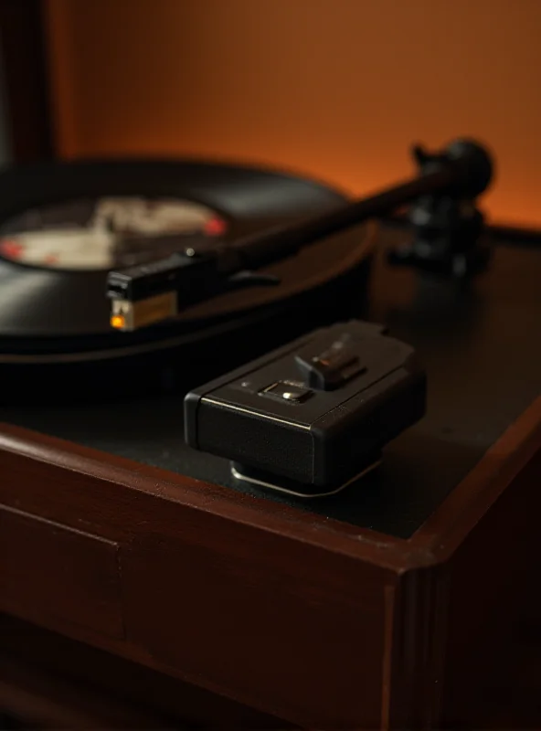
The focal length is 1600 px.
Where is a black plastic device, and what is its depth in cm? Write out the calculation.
Location: (311, 408)
Endpoints: (190, 445), (424, 374)
Size in pixels = √((424 − 190)² + (445 − 374)²) = 245 px
Physical size ≈ 8.6 cm
Depth = focal length × physical size ÷ size in pixels = 1600 × 8.6 ÷ 245 = 56.2 cm
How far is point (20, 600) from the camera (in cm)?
62.1
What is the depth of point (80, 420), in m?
0.627
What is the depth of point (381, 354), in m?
0.589
